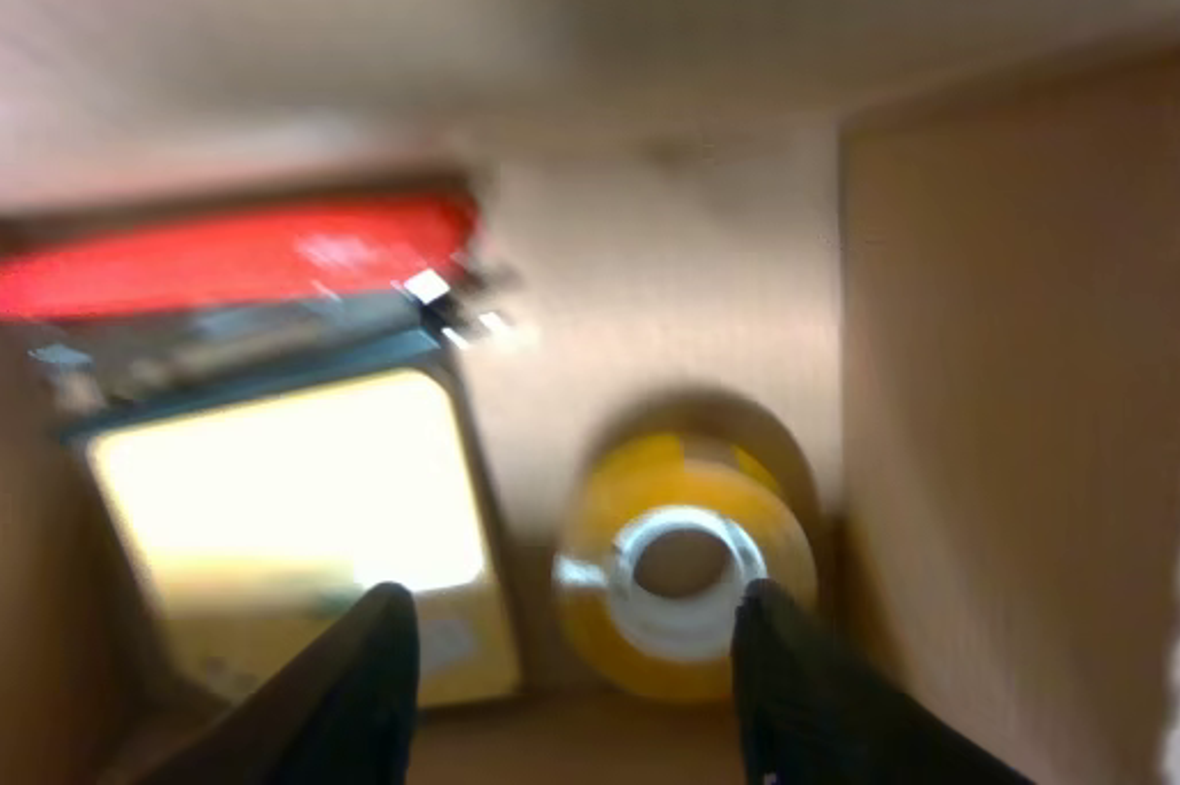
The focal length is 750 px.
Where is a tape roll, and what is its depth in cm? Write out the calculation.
Pixel: (673, 485)
Endpoints: (588, 662), (762, 469)
Size in the image = √((762 - 588)² + (662 - 469)²) = 260 px
True size ≈ 5.9 cm
Distance from the camera = focal length · true size / size in the image = 750 · 5.9 / 260 = 17.0 cm
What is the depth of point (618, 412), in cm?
16.7
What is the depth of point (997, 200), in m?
0.097
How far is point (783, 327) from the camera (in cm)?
16.1
